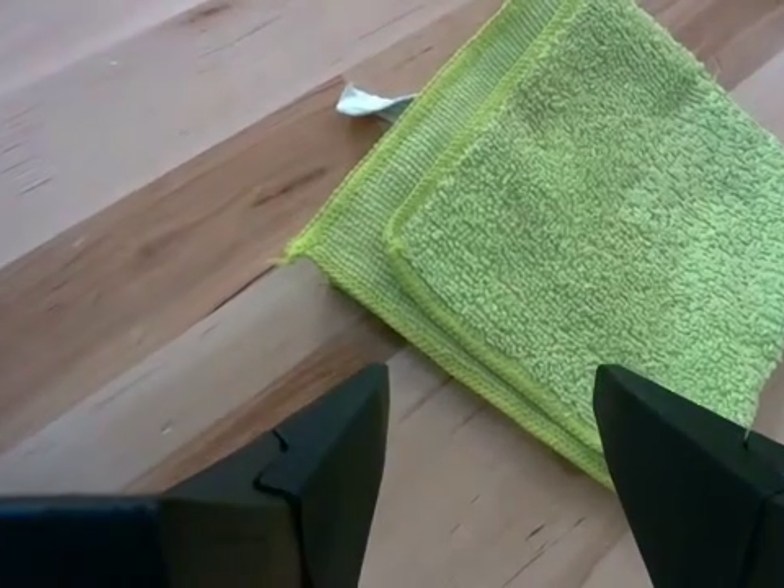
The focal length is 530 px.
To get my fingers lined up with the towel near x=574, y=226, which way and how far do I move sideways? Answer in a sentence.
The left-right offset of the towel near x=574, y=226 with respect to the end effector is 1.2 inches right.
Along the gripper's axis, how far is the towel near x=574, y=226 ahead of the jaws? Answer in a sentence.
Moving straight along its axis, the tool tip reaches the level of the towel near x=574, y=226 after 3.1 inches.
